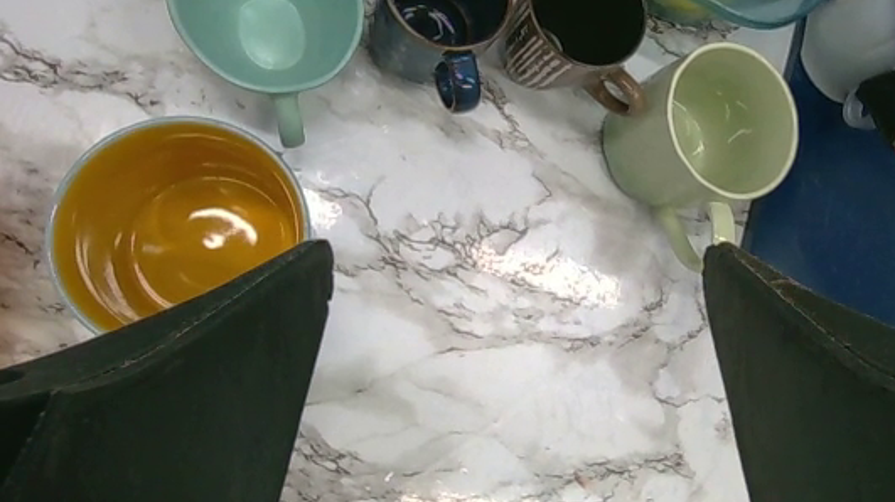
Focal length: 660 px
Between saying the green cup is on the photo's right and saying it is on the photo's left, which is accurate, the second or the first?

The first

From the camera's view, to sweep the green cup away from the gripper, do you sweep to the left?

No

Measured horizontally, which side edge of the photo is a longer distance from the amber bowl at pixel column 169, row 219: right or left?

Right

